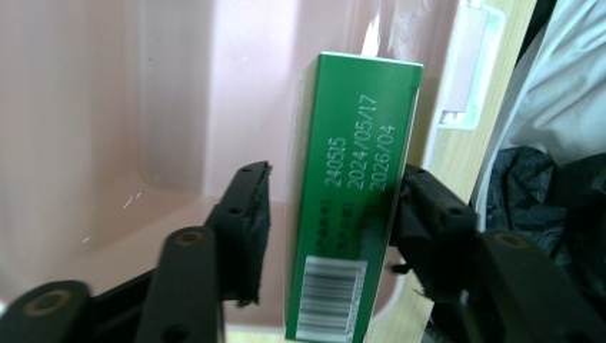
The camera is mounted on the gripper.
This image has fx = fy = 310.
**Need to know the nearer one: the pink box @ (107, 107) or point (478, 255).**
point (478, 255)

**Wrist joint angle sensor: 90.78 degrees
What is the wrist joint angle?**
The wrist joint angle is 90.78 degrees.

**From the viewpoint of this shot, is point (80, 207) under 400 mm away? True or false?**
True

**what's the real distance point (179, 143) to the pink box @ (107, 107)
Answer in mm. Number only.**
49

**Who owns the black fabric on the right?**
Can't tell from the photo.

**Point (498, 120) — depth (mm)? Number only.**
285

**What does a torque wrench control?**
How tightly a fastener is turned.

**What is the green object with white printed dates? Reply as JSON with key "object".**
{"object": "box"}

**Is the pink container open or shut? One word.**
Open

